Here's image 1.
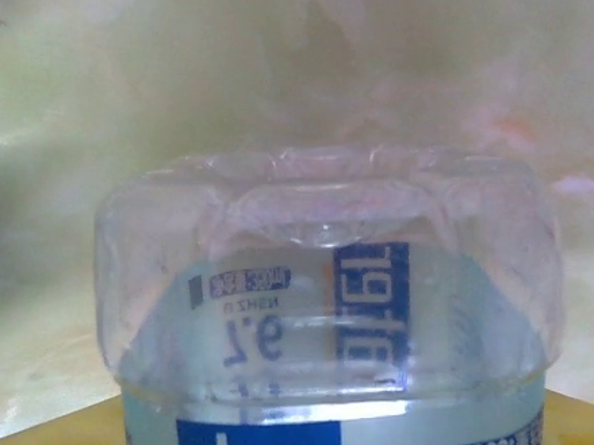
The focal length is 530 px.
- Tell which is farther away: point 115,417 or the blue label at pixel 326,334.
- Point 115,417.
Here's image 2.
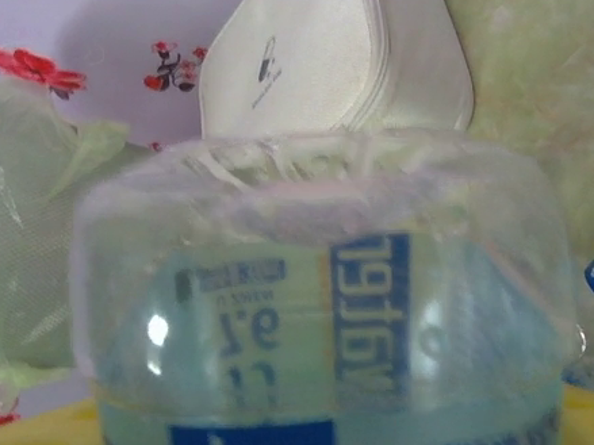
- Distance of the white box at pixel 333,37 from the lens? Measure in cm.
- 36.3 centimeters.
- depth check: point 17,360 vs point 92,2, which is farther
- Point 92,2.
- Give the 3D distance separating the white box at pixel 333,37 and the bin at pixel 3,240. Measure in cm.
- 28.0 centimeters.
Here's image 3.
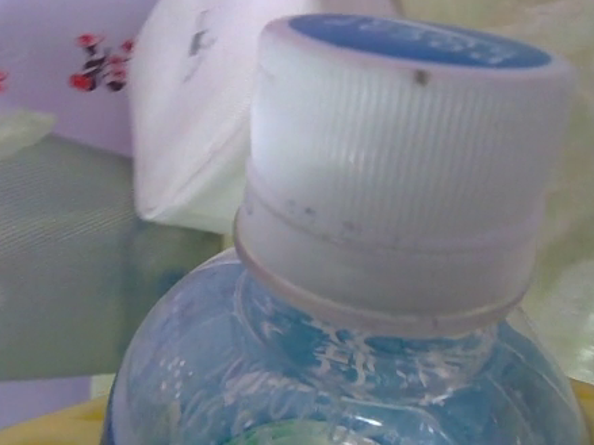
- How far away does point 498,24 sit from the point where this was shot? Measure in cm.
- 31.1 centimeters.
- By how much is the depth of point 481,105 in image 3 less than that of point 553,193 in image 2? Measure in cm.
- 24.7 centimeters.
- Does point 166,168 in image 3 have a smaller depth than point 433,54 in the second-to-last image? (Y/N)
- N.
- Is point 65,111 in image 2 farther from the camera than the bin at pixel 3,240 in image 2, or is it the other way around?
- Point 65,111 in image 2.
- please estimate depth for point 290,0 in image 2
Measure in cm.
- 42.7 centimeters.
